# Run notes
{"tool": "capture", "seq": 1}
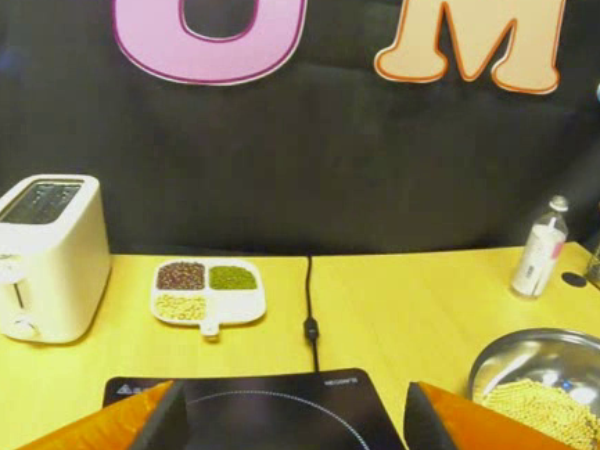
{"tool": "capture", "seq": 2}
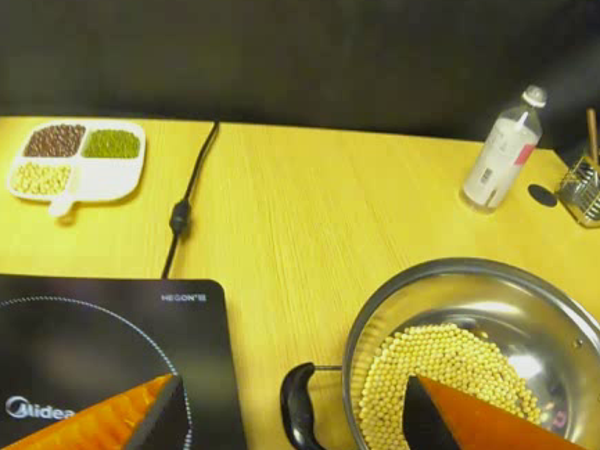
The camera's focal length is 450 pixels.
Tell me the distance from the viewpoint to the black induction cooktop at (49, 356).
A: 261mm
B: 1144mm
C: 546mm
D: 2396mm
A: 261mm
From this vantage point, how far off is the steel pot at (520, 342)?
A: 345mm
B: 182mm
A: 345mm
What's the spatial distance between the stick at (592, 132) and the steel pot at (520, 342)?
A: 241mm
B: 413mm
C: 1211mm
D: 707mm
B: 413mm
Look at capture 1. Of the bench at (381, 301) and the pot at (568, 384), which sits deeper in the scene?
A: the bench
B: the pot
A: the bench
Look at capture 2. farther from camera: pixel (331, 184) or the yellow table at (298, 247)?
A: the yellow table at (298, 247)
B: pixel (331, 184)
B: pixel (331, 184)
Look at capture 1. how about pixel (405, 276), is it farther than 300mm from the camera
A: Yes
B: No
A: Yes
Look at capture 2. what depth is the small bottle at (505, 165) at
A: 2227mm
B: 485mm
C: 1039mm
B: 485mm
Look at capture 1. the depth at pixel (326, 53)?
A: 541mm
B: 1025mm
A: 541mm
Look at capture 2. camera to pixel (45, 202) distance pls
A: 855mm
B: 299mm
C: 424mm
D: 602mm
C: 424mm
